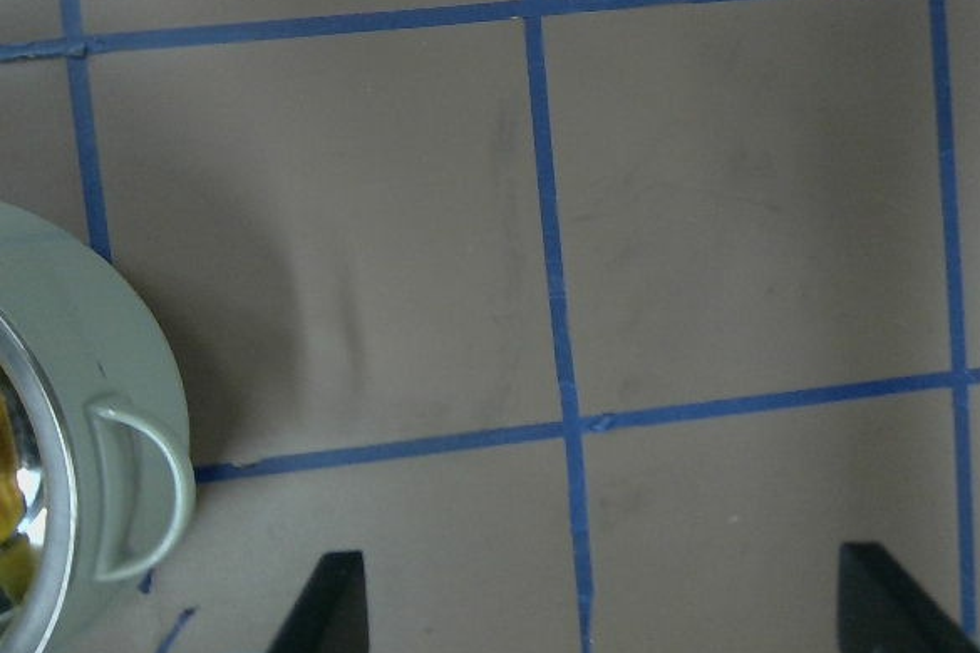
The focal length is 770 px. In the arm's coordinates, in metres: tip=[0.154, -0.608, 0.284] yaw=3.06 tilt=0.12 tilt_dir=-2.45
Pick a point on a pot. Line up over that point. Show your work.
Pot: pixel (94, 429)
Where the gripper would land: (521, 381)
Offset right in the picture ≈ -0.176 m
Offset up in the picture ≈ 0.002 m
Picture right, in the arm's axes = (cos(yaw), sin(yaw)) = (cos(3.06), sin(3.06)) = (-0.997, 0.082)
Picture up, in the arm's axes = (-sin(yaw), cos(yaw)) = (-0.082, -0.997)
Move = offset right * picture right + offset up * picture up = -0.176 * (-0.997, 0.082) + 0.002 * (-0.082, -0.997) = (0.175, -0.016) m
Target = tip + move = (0.154, -0.608) + (0.175, -0.016) = (0.329, -0.624) m
Distance to move = sqrt(0.175^2 + (-0.016)^2) = 0.176 m
Lined up to begin with (within 0.02 m)? 0.176 >= 0.02, so no
